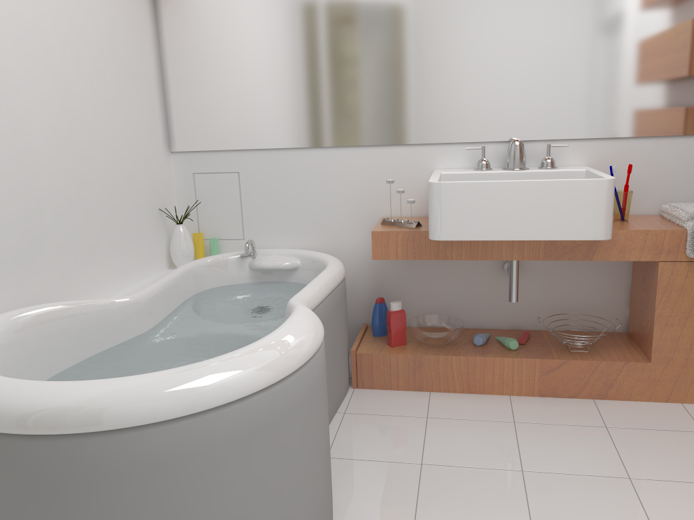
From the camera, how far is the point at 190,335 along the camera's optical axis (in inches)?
84.5

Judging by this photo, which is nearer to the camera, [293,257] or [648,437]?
[648,437]

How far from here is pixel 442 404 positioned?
248cm

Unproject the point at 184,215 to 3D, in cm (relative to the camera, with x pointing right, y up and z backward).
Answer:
(-78, 21, -288)

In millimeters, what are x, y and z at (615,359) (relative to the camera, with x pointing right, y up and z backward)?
(1086, -405, -2435)

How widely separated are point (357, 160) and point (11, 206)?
1.45m

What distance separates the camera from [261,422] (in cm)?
134

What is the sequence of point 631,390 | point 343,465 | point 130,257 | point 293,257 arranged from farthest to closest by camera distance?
point 293,257 > point 130,257 > point 631,390 > point 343,465

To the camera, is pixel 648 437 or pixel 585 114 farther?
pixel 585 114

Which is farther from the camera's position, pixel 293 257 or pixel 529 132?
pixel 293 257

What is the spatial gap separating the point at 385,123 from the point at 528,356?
3.92ft

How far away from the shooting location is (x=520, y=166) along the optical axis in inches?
100

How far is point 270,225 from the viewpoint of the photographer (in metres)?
2.94

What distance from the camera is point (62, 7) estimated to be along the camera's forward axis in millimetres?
2144

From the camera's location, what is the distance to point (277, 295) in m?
2.60

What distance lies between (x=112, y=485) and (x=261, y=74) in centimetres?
204

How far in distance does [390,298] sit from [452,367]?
51 cm

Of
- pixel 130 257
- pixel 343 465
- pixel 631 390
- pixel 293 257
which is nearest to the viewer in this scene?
pixel 343 465

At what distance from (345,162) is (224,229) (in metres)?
0.70

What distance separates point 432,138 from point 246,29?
980 mm

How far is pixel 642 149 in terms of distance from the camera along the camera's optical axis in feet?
8.36

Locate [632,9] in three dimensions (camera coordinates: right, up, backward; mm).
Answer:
(1155, 1015, -2429)

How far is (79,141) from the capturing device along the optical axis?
7.35 feet
